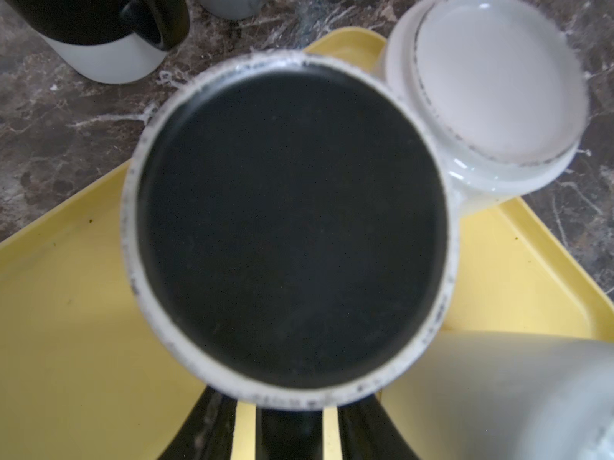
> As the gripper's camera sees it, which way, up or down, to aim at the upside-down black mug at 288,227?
Up.
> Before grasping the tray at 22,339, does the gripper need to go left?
Yes.
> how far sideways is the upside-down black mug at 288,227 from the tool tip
0.1 centimeters right.
